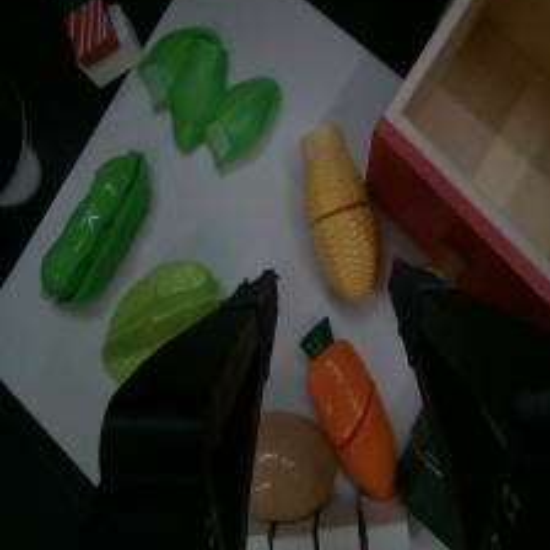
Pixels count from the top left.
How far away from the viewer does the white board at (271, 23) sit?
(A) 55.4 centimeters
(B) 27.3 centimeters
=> B
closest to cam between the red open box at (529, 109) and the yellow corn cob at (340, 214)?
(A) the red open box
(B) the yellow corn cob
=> B
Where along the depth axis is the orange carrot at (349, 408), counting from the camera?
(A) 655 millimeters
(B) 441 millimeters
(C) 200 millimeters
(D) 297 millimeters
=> C
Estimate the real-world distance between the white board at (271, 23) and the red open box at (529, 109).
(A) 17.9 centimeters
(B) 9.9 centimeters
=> A
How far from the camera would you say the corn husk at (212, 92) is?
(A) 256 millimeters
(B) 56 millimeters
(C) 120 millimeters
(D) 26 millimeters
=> A
